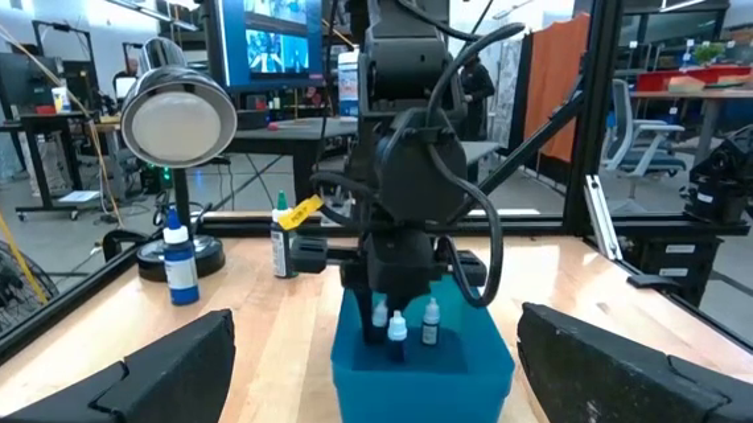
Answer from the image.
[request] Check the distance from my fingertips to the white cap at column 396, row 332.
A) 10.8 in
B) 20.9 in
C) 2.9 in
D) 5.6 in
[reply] A
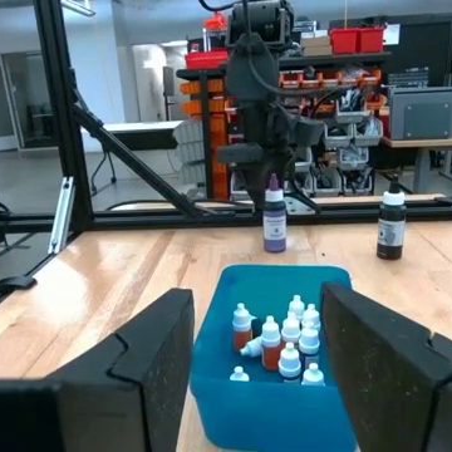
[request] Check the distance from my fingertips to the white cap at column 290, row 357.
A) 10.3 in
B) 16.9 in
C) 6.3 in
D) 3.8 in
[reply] A
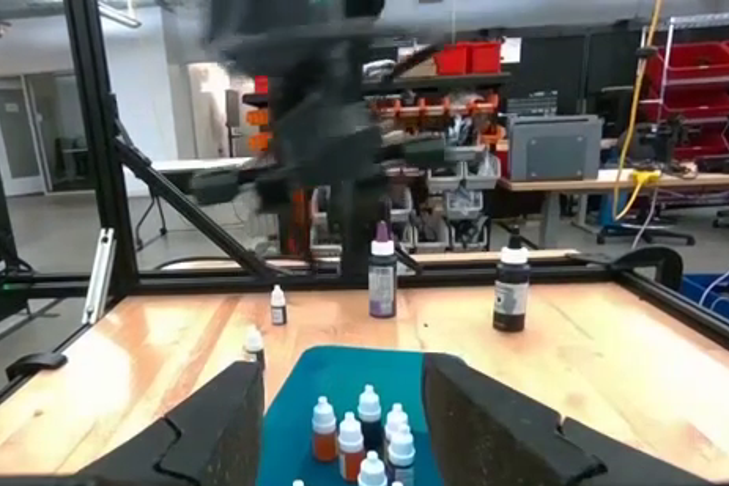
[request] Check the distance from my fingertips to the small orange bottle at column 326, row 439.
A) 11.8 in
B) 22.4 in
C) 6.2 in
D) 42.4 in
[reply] A
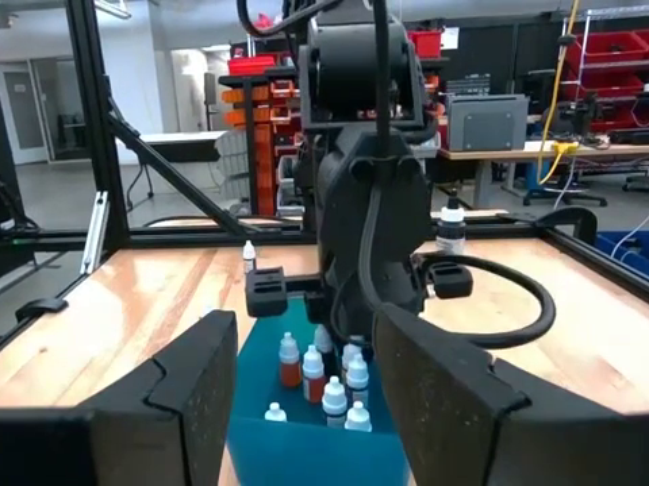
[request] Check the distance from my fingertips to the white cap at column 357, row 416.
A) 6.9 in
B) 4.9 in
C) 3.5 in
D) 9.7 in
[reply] D
